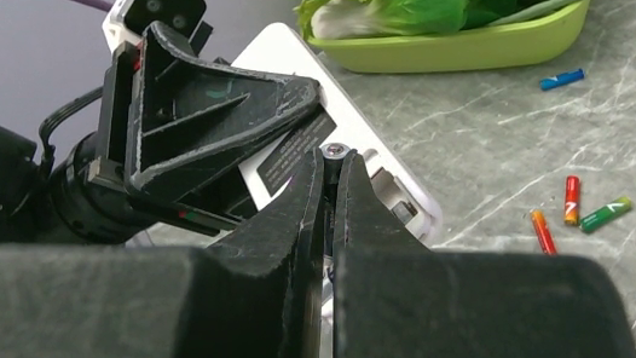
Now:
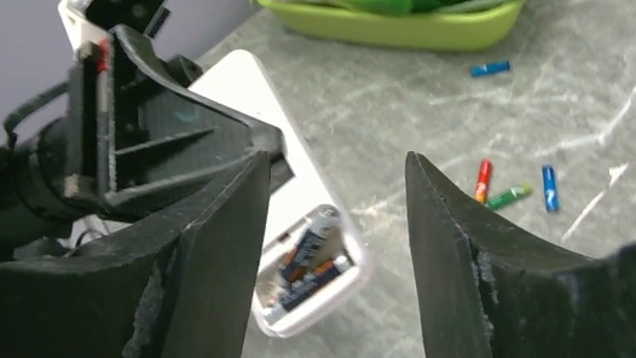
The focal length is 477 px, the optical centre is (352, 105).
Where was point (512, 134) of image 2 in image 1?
[598, 145]
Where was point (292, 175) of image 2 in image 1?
moved
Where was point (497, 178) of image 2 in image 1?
[588, 195]
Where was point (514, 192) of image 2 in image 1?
[612, 209]
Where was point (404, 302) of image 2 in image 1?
hidden
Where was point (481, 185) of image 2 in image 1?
[571, 205]
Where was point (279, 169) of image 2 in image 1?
moved
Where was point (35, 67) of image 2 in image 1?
hidden
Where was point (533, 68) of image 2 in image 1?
[611, 72]
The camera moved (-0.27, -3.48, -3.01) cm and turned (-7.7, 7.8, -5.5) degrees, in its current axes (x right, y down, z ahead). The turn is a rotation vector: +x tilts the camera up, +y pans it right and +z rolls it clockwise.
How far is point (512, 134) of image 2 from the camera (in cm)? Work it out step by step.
In image 1: (598, 145)
Lens distortion: small
With the camera's turn undone = (598, 145) rotated by (7.7, -7.8, 5.5) degrees = (518, 99)
Parallax in y = 99 - 134 = -35 px
Pixels from centre = 99 - 105 = -6 px
Depth = (focal length * move down - pixels from centre * move ahead) / parallax = (477 * (-3.48) - (-6) * (-3.01)) / (-35) = (-1659.96 - 18.06) / (-35) = -1678.02 / (-35) = 47.9 cm
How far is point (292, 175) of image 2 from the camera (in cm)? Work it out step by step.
In image 1: it moved, so can't triangulate
Depth by eye ≈ 20.6 cm
